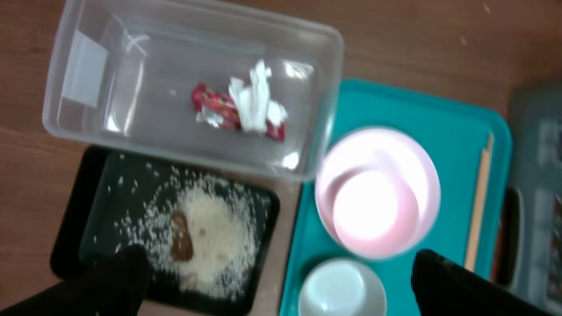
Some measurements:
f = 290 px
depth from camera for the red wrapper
39.0 cm
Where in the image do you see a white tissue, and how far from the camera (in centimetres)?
(255, 96), 36.7 cm
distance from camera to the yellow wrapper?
Not in the image
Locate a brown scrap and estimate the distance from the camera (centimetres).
(180, 244), 39.5 cm
